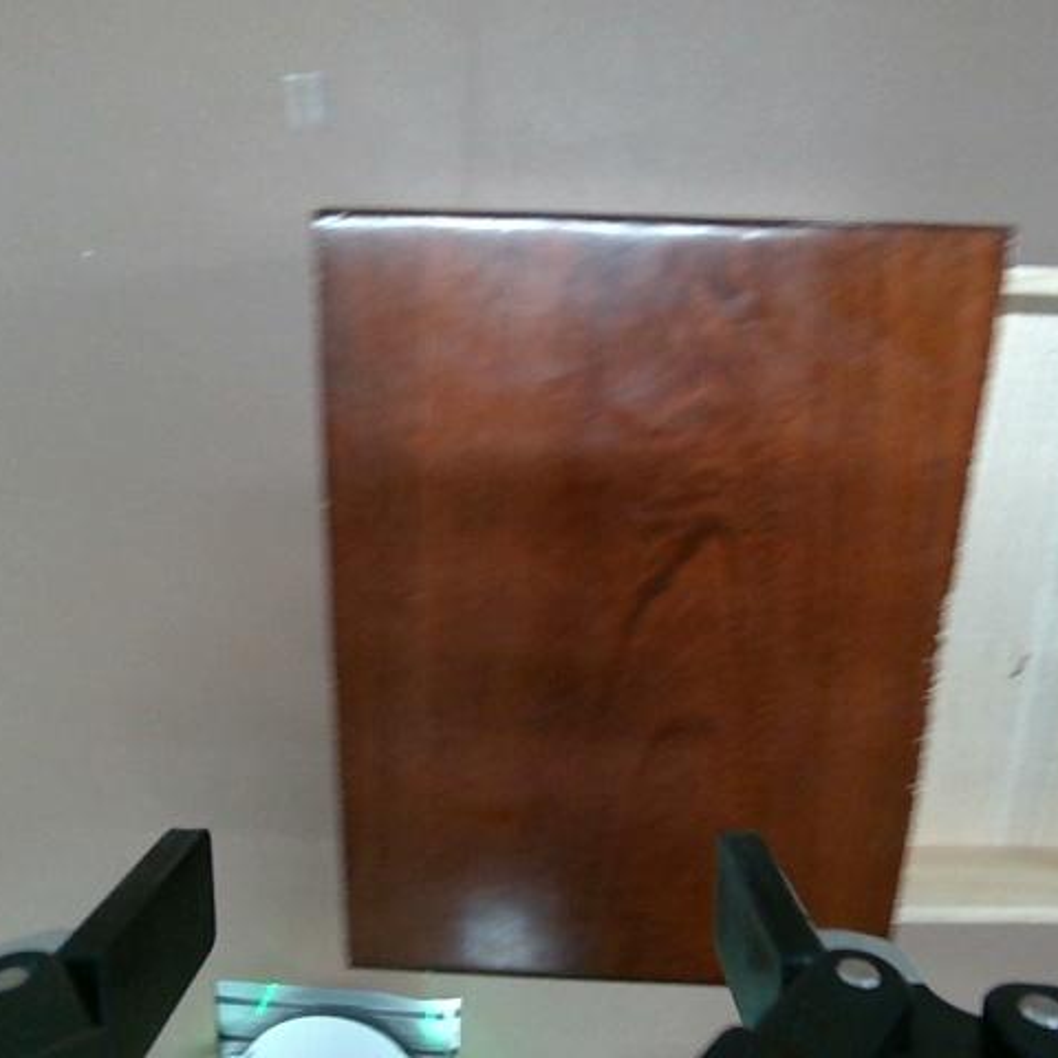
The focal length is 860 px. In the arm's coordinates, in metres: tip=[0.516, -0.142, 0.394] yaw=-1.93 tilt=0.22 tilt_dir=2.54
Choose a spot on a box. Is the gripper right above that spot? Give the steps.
Box: pixel (644, 574)
Spot straight below the gripper: (520, 549)
Error right in the picture: about 0.051 m
Error up in the picture: about -0.010 m
Picture right, in the arm's axes = (cos(yaw), sin(yaw)) = (cos(-1.93), sin(-1.93)) = (-0.352, -0.936)
Picture up, in the arm's axes = (-sin(yaw), cos(yaw)) = (0.936, -0.352)
Move = error right * picture right + error up * picture up = 0.051 * (-0.352, -0.936) + (-0.010) * (0.936, -0.352) = (-0.027, -0.044) m
Target = tip + move = (0.516, -0.142) + (-0.027, -0.044) = (0.489, -0.186) m
Length of the move = sqrt((-0.027)^2 + (-0.044)^2) = 0.052 m
Lined up (within 0.02 m)? 0.052 >= 0.02, so no
